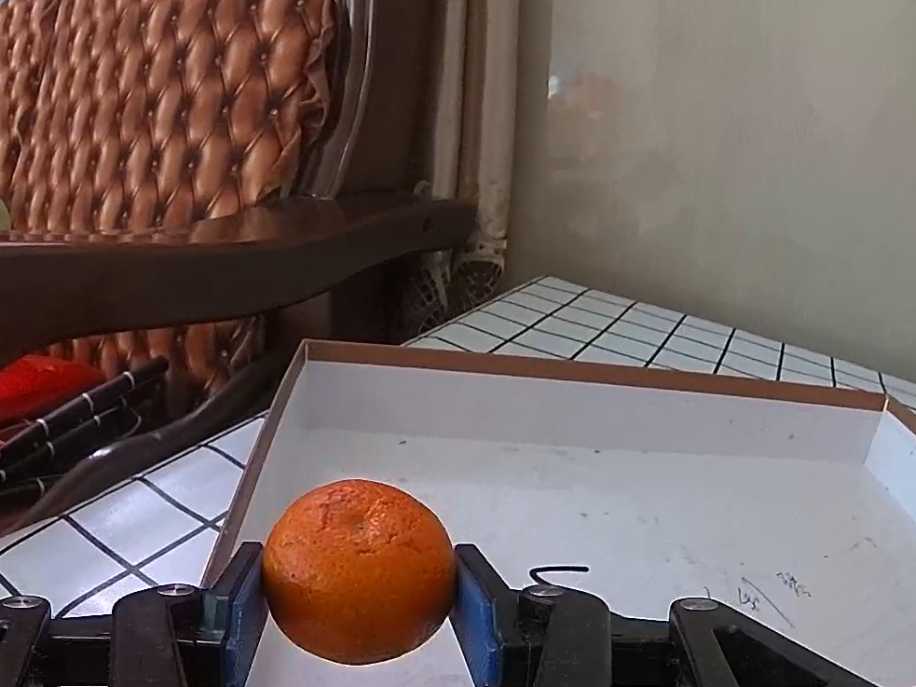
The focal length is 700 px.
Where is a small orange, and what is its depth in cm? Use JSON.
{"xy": [358, 562], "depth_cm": 12.7}
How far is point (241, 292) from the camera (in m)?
0.406
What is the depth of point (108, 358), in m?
0.651
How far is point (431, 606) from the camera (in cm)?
12.8
